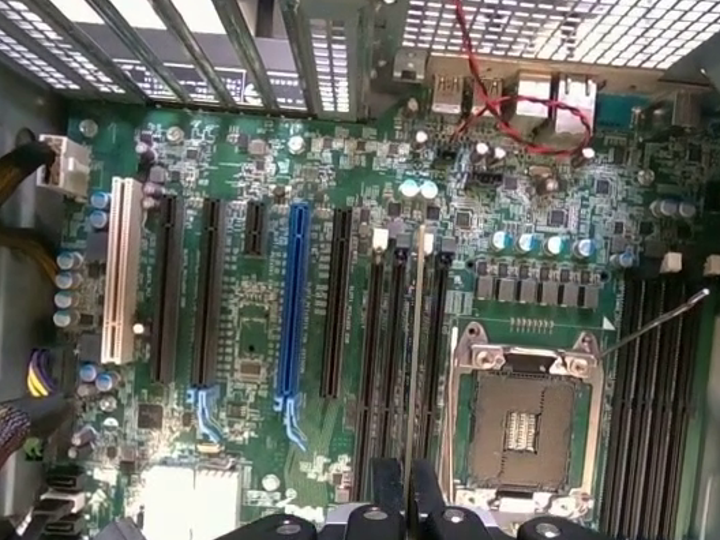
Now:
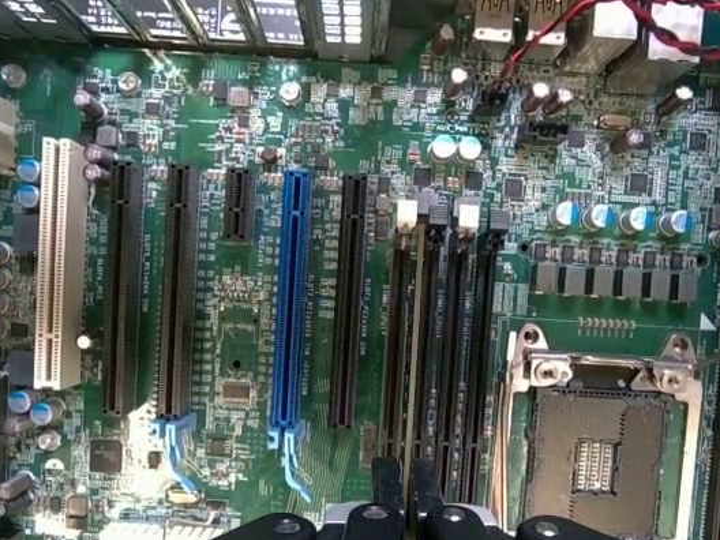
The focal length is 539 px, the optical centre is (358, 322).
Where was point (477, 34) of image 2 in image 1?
[435, 107]
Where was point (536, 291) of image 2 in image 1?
[479, 297]
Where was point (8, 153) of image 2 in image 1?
[84, 186]
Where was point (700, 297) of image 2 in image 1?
[602, 305]
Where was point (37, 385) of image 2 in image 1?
[103, 360]
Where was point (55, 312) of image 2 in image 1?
[118, 307]
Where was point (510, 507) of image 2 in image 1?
[456, 462]
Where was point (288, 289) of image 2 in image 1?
[292, 293]
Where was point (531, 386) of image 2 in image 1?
[473, 369]
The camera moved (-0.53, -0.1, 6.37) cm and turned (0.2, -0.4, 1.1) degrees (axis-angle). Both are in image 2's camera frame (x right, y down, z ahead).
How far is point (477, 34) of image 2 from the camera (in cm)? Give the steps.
Same point in image 1: (435, 107)
Lens distortion: small
Corrected for the turn = (435, 107) rotated by (-0.2, 0.4, -1.1) degrees = (435, 107)
Parallax in y = 107 - 34 = 73 px
Pixels from centre = 107 - 322 = -215 px
Depth = (focal length * move down - pixels from centre * move ahead) / parallax = (539 * (-0.1) - (-215) * 6.37) / 73 = (-53.9 - (-1369.55)) / 73 = 1315.65 / 73 = 18.0 cm
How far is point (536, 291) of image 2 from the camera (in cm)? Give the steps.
Same point in image 1: (479, 297)
Lens distortion: small
Corrected for the turn = (479, 297) rotated by (-0.2, 0.4, -1.1) degrees = (482, 296)
Parallax in x = 482 - 536 = -54 px
Pixels from centre = 482 - 358 = 124 px
Depth = (focal length * move right - pixels from centre * move ahead) / parallax = (539 * (-0.53) - 124 * 6.37) / (-54) = (-285.67 - 789.88) / (-54) = -1075.55 / (-54) = 19.9 cm
